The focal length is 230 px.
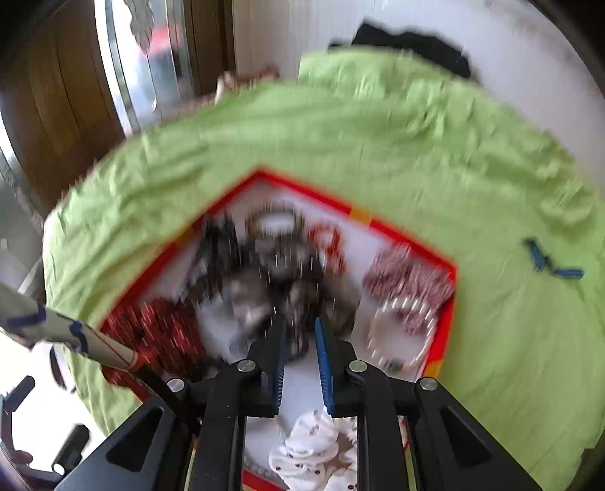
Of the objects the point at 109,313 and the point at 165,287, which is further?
the point at 165,287

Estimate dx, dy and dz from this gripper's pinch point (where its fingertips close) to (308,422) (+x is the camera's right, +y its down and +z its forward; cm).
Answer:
(0.6, 7.5, 0.2)

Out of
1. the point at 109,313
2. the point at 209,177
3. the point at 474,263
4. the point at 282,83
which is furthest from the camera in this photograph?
the point at 282,83

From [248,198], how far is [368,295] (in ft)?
0.573

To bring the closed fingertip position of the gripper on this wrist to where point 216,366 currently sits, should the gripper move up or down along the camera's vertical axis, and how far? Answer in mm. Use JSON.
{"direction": "down", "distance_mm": 42}

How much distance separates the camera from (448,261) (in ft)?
0.690

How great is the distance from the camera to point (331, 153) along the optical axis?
1.133 ft

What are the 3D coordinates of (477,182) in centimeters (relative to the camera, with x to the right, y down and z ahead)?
(35.3, -15.3, 33.7)

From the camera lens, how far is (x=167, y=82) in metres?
0.619

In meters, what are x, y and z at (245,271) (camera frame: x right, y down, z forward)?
(-0.039, 0.008, 0.171)

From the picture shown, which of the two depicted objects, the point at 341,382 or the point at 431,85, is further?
the point at 431,85

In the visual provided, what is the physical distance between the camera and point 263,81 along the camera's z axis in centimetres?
54.3

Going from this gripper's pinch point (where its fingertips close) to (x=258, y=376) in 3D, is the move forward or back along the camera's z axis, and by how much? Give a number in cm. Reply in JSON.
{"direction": "back", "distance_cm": 5.8}

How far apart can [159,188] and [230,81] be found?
0.465m

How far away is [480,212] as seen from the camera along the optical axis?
295 millimetres

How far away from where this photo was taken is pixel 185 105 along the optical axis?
75.9cm

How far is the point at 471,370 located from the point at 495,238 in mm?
222

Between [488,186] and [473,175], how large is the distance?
4.0 cm

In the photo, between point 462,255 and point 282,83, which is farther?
point 282,83

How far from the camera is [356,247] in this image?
239 millimetres

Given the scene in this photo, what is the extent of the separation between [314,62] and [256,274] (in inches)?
24.96

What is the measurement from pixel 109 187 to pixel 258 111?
335mm

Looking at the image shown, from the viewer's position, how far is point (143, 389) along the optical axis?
11.5cm

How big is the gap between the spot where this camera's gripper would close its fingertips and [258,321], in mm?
34

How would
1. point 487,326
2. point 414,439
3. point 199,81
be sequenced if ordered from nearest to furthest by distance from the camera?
point 414,439 < point 487,326 < point 199,81

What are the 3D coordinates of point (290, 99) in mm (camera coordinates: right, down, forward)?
(-18, -356, 426)

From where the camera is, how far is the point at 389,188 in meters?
0.308
